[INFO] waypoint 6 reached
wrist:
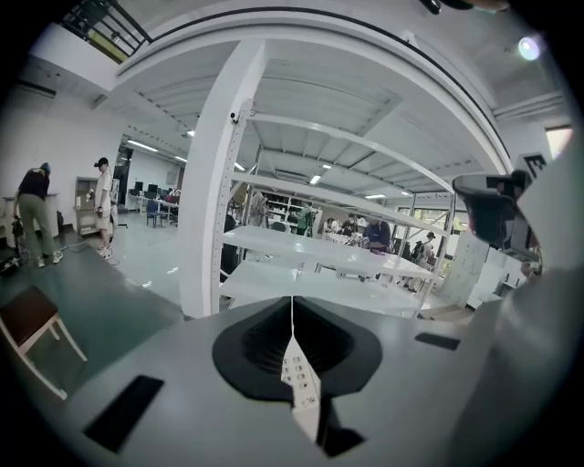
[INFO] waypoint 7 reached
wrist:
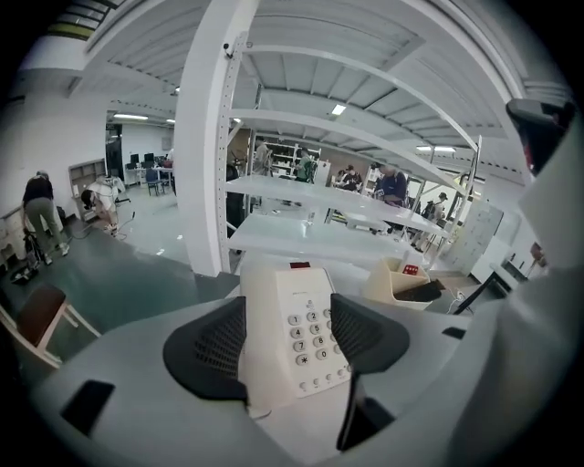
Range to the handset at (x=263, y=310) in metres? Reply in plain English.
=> It's roughly 0.18 metres from the lens.
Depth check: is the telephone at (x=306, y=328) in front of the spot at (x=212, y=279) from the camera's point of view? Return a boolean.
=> true
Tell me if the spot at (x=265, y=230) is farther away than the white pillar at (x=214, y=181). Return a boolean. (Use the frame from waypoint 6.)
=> true
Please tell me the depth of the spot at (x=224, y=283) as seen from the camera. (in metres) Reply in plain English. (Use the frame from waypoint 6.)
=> 1.04 metres, roughly.
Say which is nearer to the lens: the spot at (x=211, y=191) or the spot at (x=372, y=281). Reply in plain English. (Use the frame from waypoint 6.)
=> The spot at (x=211, y=191) is nearer the lens.
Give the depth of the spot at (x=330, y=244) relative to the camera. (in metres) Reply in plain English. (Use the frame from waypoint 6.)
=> It's roughly 1.37 metres from the lens.
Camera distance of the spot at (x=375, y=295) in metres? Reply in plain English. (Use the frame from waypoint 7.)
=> I'd estimate 0.24 metres.
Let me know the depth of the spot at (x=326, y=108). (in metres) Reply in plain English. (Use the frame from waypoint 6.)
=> About 1.60 metres from the camera.
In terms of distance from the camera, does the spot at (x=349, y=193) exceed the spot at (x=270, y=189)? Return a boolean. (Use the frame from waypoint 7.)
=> true
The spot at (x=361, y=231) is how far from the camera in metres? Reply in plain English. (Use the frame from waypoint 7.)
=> Roughly 1.50 metres from the viewpoint.
